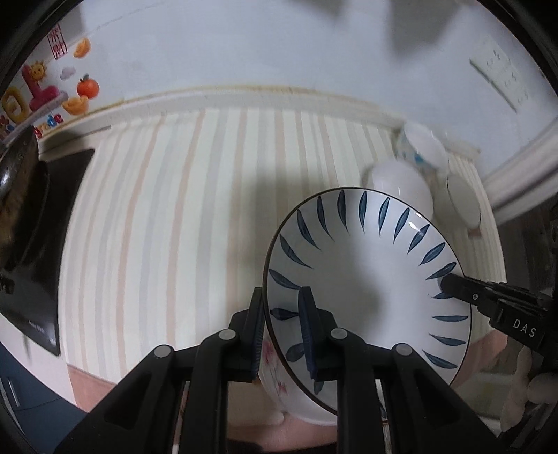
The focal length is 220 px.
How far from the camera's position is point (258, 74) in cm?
29.1

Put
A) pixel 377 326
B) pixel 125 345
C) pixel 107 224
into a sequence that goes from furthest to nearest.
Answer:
pixel 107 224 → pixel 125 345 → pixel 377 326

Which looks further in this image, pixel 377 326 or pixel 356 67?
pixel 356 67

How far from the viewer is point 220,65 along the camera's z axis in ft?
0.856

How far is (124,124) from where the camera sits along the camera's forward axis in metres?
0.306

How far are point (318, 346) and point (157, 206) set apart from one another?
11.36 inches

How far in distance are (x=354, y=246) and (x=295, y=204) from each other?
144 millimetres

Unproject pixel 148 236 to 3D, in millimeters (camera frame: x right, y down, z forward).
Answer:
(-185, -2, 256)

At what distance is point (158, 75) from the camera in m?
0.248

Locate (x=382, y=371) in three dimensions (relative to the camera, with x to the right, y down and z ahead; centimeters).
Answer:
(3.7, 4.9, 6.1)

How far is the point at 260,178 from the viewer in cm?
30.5

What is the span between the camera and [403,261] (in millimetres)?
174

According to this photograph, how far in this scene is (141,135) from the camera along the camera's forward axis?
0.302m

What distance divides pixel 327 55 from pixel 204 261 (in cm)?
37.1

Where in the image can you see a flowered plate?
(272, 367)

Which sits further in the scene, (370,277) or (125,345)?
(125,345)

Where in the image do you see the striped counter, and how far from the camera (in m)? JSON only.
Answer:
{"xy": [167, 224], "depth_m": 0.265}

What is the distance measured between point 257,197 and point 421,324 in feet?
0.829

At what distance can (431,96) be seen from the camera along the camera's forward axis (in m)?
0.295

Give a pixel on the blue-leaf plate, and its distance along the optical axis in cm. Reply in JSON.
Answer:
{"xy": [366, 279], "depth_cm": 17.0}
